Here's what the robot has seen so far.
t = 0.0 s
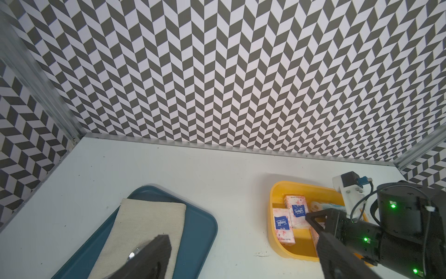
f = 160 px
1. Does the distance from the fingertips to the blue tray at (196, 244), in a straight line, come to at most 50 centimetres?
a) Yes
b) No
a
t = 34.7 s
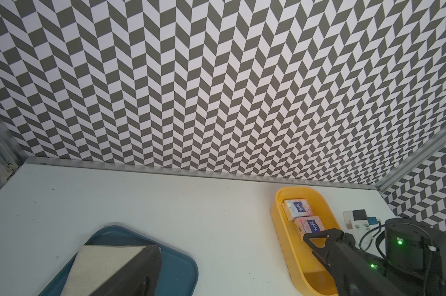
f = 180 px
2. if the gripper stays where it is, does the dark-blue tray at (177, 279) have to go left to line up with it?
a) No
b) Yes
a
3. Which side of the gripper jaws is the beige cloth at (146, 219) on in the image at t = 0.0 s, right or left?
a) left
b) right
a
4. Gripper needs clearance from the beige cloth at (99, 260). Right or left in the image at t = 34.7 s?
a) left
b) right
b
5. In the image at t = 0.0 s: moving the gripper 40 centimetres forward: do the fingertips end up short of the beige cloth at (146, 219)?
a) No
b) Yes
a
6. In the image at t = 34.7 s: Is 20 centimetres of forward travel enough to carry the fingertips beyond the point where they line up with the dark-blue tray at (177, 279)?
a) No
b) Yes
b
